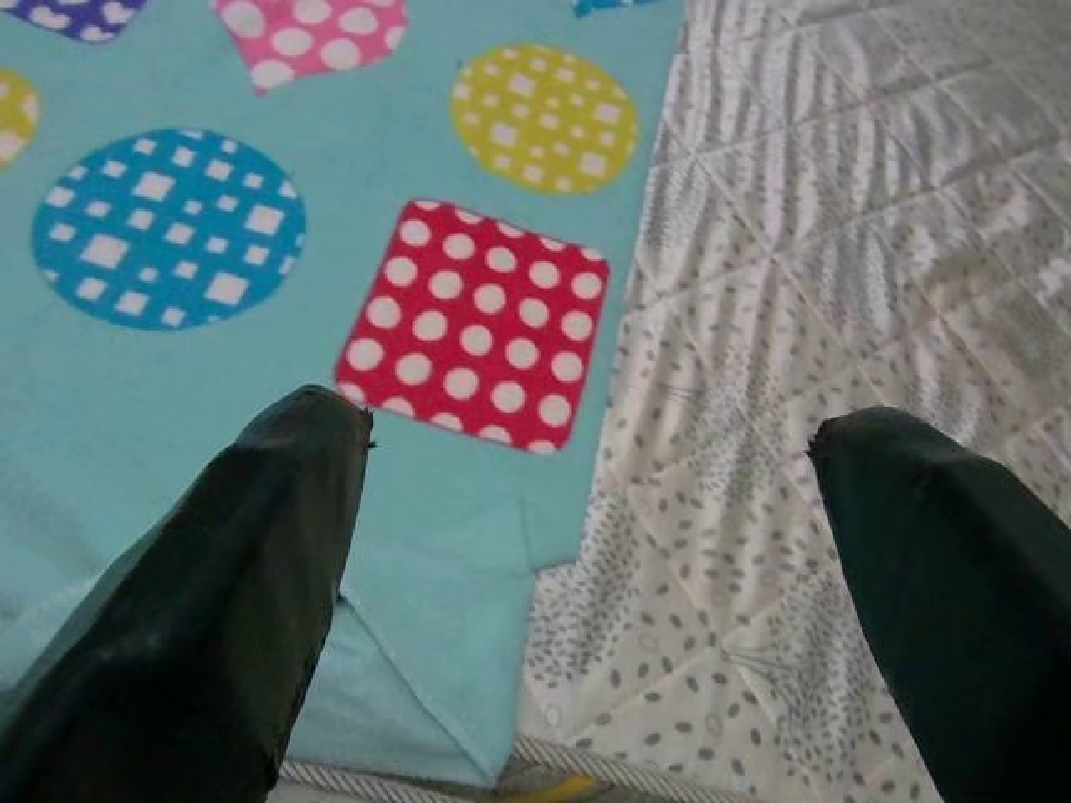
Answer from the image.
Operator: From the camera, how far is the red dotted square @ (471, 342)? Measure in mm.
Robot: approximately 395 mm
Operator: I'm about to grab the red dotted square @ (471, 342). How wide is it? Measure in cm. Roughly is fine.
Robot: approximately 13 cm
